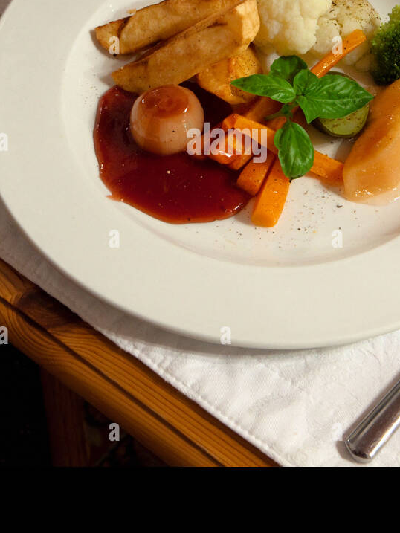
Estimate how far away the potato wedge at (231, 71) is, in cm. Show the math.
Opposite edges: (201, 88), (258, 59)
True size ~ 3.3 cm
Size in pixels = sqrt((258 - 201)**2 + (88 - 59)**2) = 64 px
Focal length ~ 820 px
Distance from the camera = focal length * true size / size in pixels = 820 * 3.3 / 64 = 42.3 cm
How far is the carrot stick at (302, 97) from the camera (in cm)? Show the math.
Opposite edges: (243, 92), (362, 33)
True size ~ 6.9 cm
Size in pixels = sqrt((362 - 243)**2 + (92 - 33)**2) = 133 px
Distance from the camera = focal length * true size / size in pixels = 820 * 6.9 / 133 = 42.5 cm
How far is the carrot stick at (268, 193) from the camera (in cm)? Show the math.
Opposite edges: (278, 159), (254, 225)
True size ~ 3.3 cm
Size in pixels = sqrt((278 - 254)**2 + (225 - 159)**2) = 70 px
Distance from the camera = focal length * true size / size in pixels = 820 * 3.3 / 70 = 38.7 cm
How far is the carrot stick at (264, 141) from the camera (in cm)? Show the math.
Opposite edges: (221, 127), (341, 174)
True size ~ 6.3 cm
Size in pixels = sqrt((341 - 221)**2 + (174 - 127)**2) = 129 px
Distance from the camera = focal length * true size / size in pixels = 820 * 6.3 / 129 = 40.0 cm
